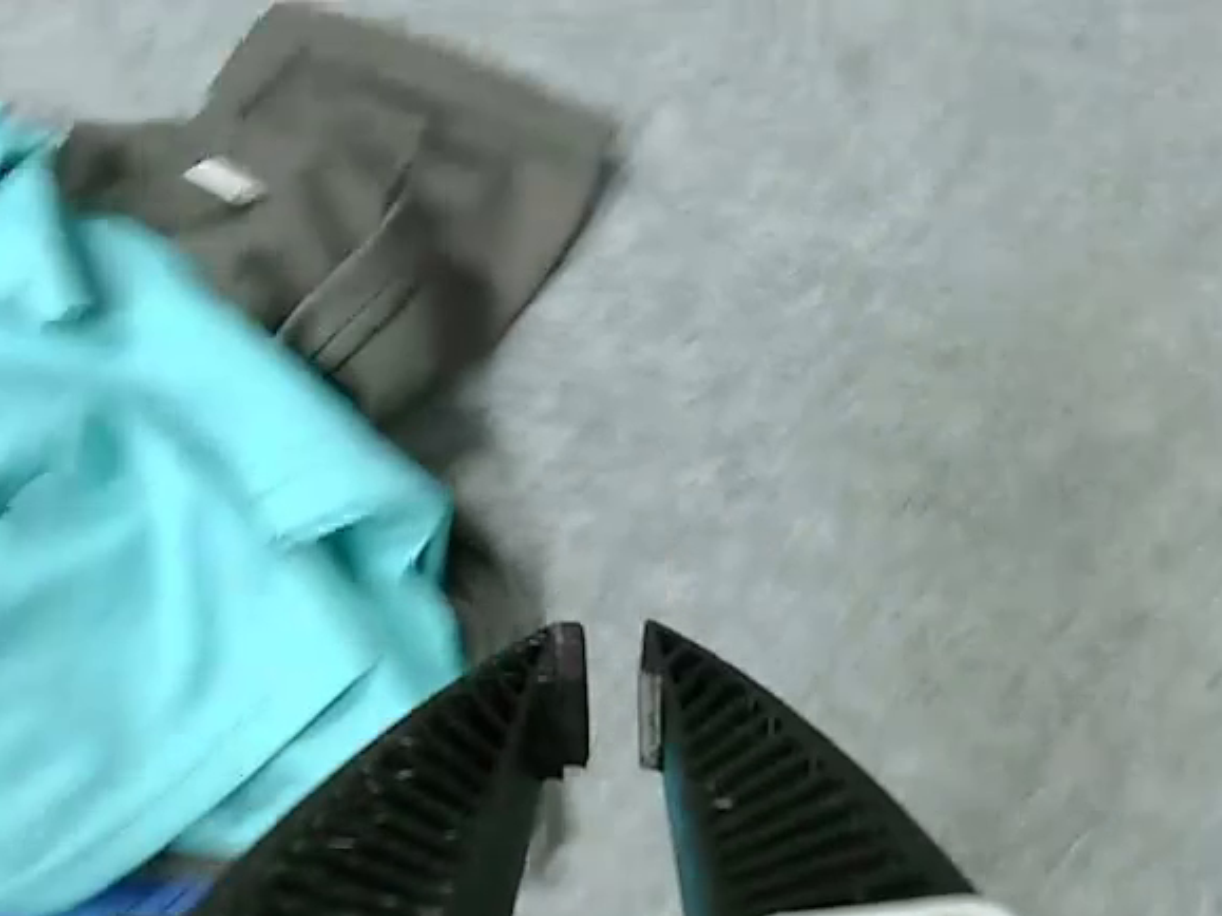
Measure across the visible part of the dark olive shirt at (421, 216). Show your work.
Actual span ≈ 12.4 cm
Opposite edges: (220, 70), (534, 299)
Span in the image = √((534 − 220)² + (299 − 70)²) = 389 px
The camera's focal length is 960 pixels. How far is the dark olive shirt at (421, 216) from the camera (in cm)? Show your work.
Depth = focal length × actual span / span in the image = 960 × 12.4 / 389 = 30.6 cm
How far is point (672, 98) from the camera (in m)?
0.309
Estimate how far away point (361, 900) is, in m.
0.083
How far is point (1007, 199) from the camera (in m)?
0.311
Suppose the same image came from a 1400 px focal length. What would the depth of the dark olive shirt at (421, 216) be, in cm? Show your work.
Depth = focal length × actual span / span in the image = 1400 × 12.4 / 389 = 44.6 cm
